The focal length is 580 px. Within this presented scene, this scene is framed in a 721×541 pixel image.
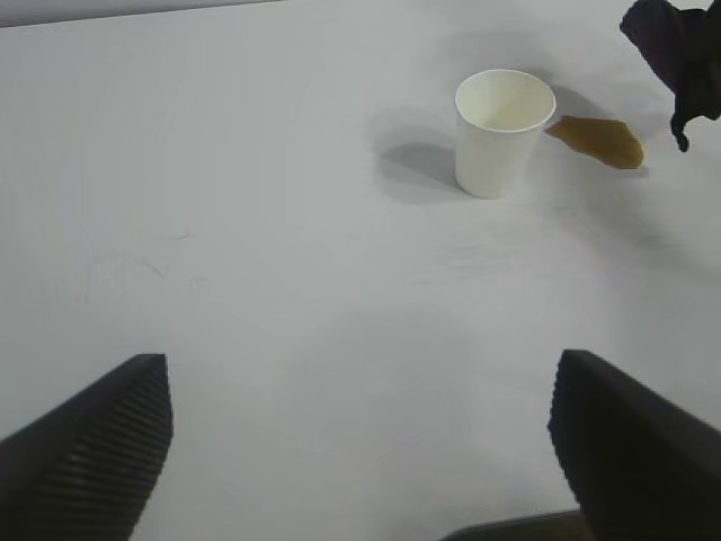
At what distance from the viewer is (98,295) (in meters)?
0.446

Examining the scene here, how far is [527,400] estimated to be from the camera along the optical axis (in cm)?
39.1

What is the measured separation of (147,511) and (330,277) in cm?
19.9

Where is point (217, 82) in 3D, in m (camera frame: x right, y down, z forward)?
(-0.154, -0.178, 0.602)

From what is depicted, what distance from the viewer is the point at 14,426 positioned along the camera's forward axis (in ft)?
1.266

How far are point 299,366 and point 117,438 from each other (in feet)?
1.029

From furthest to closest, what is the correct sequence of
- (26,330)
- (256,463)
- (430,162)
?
(430,162), (26,330), (256,463)

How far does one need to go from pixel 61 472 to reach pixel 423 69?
1.919ft

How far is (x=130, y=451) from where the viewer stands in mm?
104

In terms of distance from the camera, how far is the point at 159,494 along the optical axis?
359mm

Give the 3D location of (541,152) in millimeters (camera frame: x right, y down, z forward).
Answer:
(159, -94, 534)

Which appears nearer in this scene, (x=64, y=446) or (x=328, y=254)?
(x=64, y=446)

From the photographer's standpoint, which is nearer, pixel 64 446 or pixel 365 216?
pixel 64 446

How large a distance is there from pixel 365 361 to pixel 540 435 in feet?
0.409

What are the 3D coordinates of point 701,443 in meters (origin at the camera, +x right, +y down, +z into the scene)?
(0.048, 0.027, 0.084)

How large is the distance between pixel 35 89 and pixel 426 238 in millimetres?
433

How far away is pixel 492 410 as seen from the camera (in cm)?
38.7

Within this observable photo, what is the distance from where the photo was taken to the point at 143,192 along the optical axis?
511 millimetres

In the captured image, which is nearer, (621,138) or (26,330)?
(26,330)

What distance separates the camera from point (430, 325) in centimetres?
42.8

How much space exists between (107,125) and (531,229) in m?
0.408

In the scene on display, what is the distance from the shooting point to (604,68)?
0.608m

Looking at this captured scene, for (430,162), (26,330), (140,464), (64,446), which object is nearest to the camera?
(64,446)
